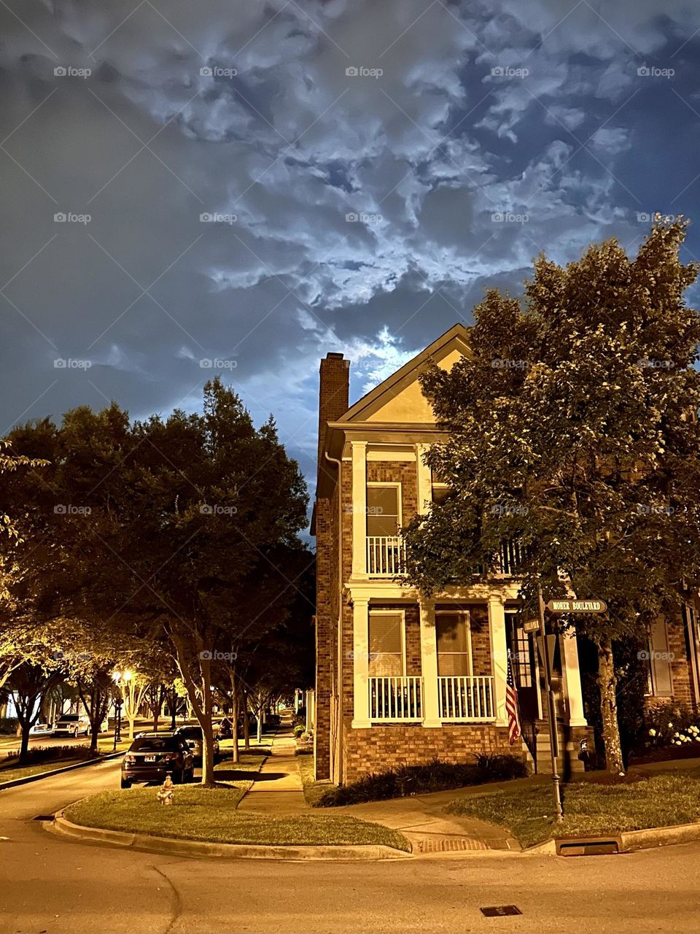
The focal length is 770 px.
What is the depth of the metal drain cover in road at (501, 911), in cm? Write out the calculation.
Edges: (480, 912), (520, 909)
Real size ~ 35.1 cm
Apparent size = sqrt((520 - 480)**2 + (912 - 909)**2) = 40 px
Distance from the camera = focal length * real size / apparent size = 770 * 35.1 / 40 = 675.7 cm
